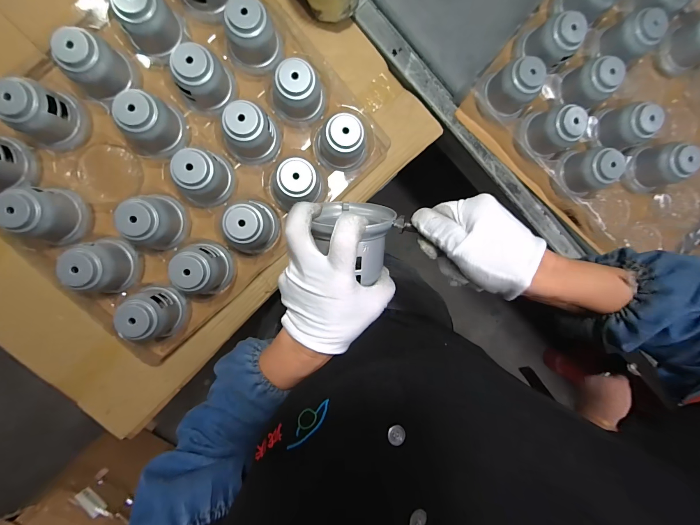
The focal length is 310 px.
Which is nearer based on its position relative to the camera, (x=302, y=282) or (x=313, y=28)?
(x=302, y=282)

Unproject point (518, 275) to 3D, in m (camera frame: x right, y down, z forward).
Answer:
(0.124, 0.010, 0.225)

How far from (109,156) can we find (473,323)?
4.619 feet

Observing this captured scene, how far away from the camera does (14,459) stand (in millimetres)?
1387

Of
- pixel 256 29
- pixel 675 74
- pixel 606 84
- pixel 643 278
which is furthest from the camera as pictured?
pixel 675 74

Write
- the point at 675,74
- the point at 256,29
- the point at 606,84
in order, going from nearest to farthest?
the point at 256,29 < the point at 606,84 < the point at 675,74

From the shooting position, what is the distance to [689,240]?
605mm

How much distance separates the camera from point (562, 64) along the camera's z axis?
22.31 inches

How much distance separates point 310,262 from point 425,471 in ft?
0.536

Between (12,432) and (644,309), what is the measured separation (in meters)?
2.165

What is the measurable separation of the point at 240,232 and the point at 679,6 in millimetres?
832

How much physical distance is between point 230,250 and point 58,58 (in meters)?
0.337

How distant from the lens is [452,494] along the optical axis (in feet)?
0.567

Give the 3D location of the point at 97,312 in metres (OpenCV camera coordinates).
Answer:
(-0.426, 0.085, 0.515)

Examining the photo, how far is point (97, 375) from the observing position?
52.4 cm

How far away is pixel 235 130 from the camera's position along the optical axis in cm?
44.7

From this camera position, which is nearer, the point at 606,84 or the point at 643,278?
the point at 643,278

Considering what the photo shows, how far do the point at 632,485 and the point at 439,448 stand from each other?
106 mm

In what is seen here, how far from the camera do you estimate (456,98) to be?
0.563 meters

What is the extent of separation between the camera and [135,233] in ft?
1.442

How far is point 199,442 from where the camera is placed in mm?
293

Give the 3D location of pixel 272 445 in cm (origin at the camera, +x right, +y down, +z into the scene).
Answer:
(-5.6, 13.3, 22.2)
